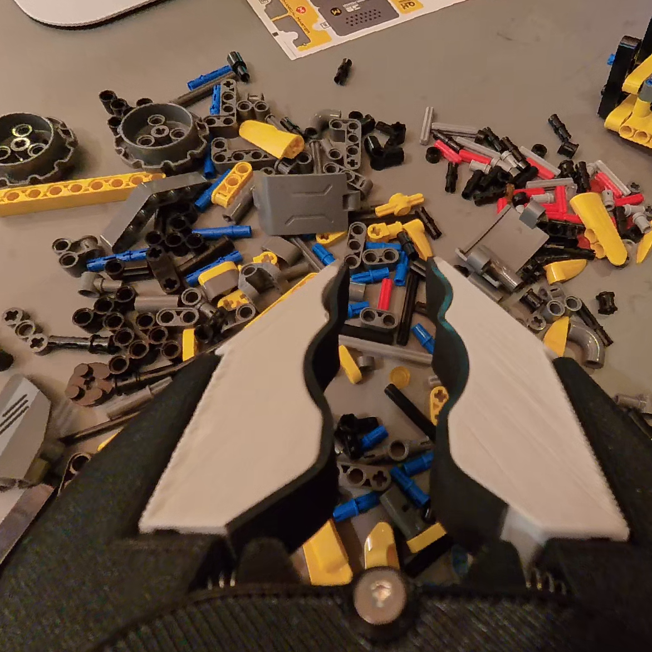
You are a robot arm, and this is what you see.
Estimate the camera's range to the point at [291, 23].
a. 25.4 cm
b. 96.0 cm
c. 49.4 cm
a
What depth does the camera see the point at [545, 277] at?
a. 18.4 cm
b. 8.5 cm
a
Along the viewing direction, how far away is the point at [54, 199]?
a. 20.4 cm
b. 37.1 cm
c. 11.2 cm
a
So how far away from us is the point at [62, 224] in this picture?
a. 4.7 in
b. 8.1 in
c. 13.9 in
b
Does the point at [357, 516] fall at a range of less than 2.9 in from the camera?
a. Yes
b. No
b
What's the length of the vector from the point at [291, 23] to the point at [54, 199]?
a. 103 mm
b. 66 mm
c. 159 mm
c
